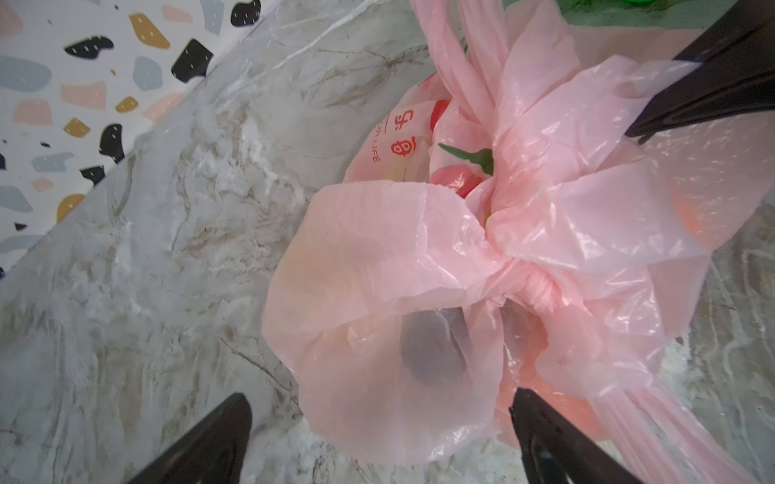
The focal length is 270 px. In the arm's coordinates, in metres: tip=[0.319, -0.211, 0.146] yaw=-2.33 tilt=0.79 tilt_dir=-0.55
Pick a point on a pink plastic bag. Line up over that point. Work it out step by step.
Pink plastic bag: pixel (461, 284)
Spot straight below the gripper: (417, 368)
Gap right in the image ≈ 0.031 m
Gap up in the image ≈ 0.040 m
Image right, in the arm's axes = (cos(yaw), sin(yaw)) = (cos(-2.33), sin(-2.33)) = (-0.688, -0.725)
Image up, in the arm's axes = (-sin(yaw), cos(yaw)) = (0.725, -0.688)
Move = gap right × image right + gap up × image up = 0.031 × (-0.688, -0.725) + 0.040 × (0.725, -0.688) = (0.008, -0.050) m
Goal = tip + move = (0.319, -0.211) + (0.008, -0.050) = (0.327, -0.261) m
Length of the move = √(0.008² + (-0.050)²) = 0.051 m
Lined up already (within 0.02 m)? 0.051 ≥ 0.02, so no
